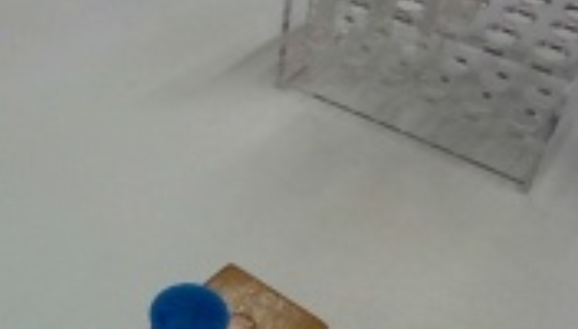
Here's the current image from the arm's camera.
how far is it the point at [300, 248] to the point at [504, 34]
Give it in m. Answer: About 0.146 metres.
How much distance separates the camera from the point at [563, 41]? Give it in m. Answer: About 0.360 metres.
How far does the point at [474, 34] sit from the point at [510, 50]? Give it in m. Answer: About 0.020 metres.
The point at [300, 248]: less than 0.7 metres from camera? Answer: Yes.
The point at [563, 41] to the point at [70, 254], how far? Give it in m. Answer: About 0.253 metres.
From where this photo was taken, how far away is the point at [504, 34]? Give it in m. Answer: About 0.365 metres.
